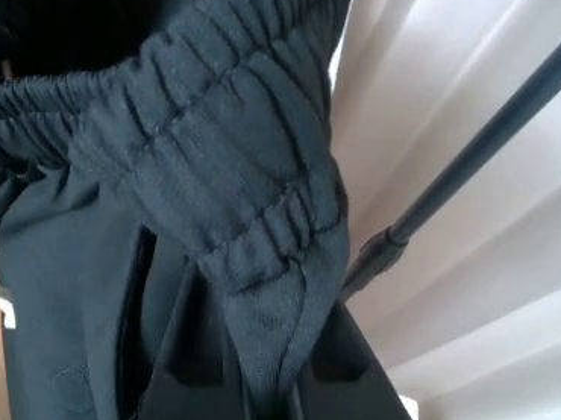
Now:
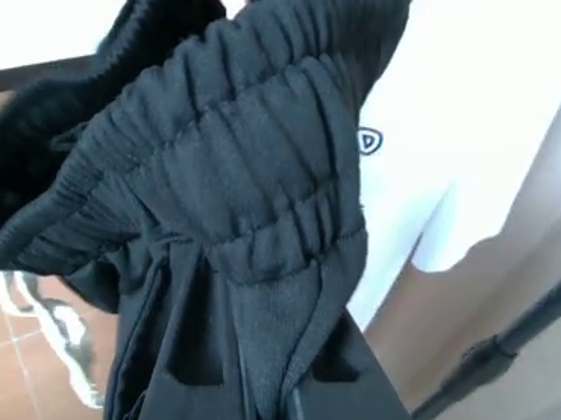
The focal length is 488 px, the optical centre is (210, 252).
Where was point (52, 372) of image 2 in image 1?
out of view
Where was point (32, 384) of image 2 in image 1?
out of view
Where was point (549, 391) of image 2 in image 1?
[437, 265]
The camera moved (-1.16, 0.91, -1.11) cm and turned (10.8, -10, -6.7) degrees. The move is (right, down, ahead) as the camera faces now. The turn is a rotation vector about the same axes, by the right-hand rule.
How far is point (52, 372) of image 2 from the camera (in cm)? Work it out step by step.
Same point in image 1: out of view, so can't triangulate
Depth ≈ 125.5 cm
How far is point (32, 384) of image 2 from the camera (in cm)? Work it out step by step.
Same point in image 1: out of view, so can't triangulate
Depth ≈ 122.9 cm
